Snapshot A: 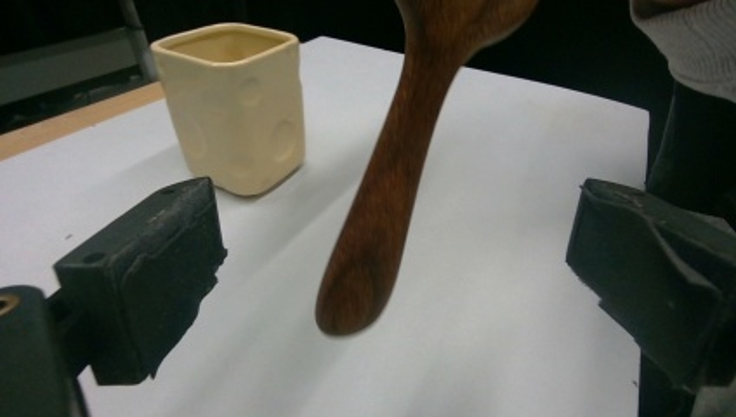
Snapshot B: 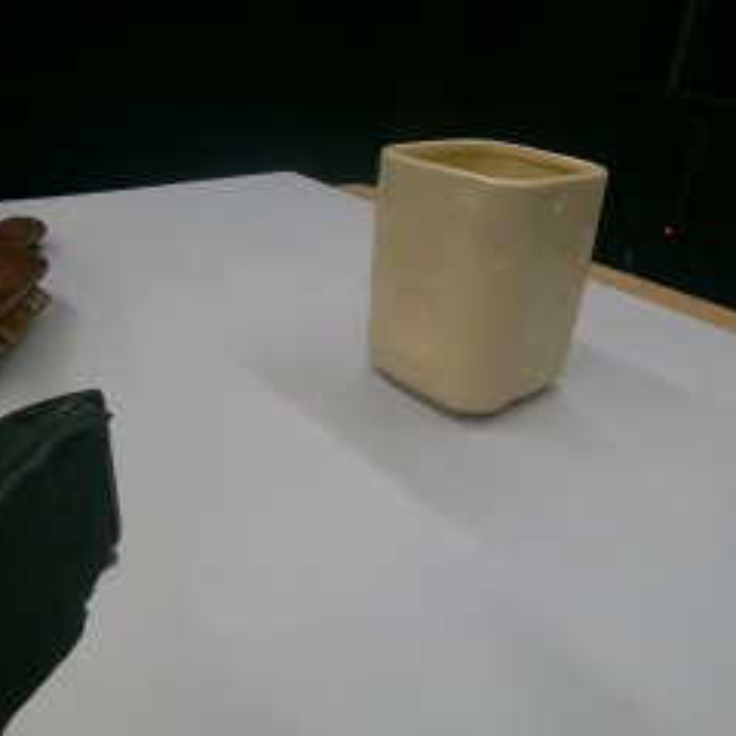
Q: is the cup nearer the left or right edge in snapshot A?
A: left
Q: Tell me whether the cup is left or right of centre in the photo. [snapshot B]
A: right
